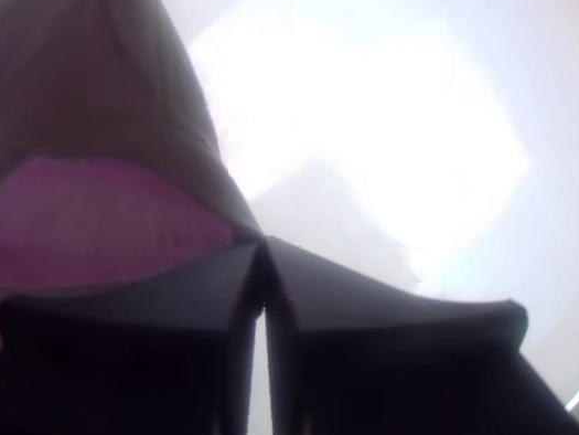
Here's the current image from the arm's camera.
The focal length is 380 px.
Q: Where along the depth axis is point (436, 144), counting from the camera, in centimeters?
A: Approximately 51.8 centimeters.
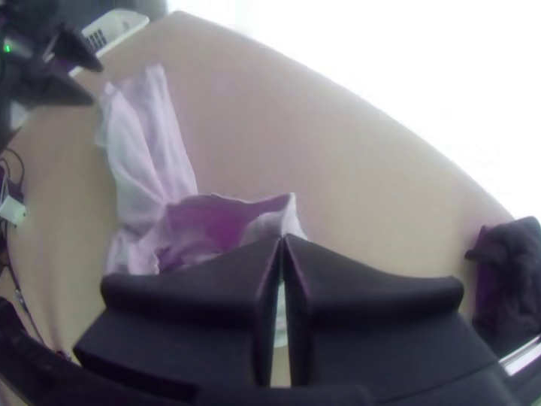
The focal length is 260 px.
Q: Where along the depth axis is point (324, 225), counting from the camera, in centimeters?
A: Approximately 35.2 centimeters.
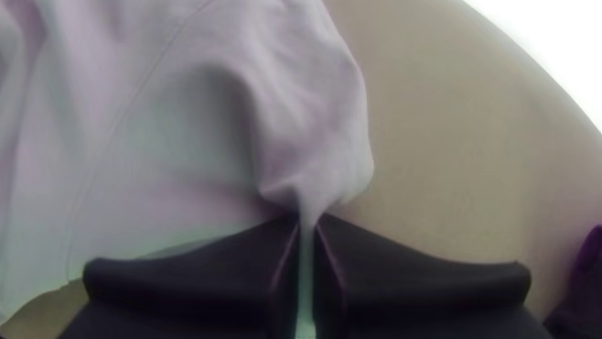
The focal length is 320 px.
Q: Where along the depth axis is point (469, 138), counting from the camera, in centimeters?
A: Approximately 14.4 centimeters.
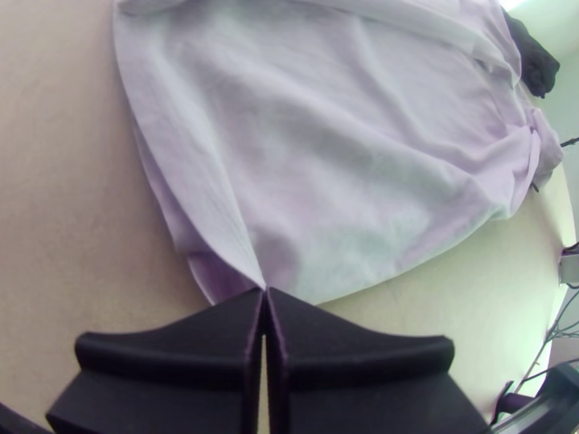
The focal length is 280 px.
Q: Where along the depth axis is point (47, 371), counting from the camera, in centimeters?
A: Approximately 8.5 centimeters.
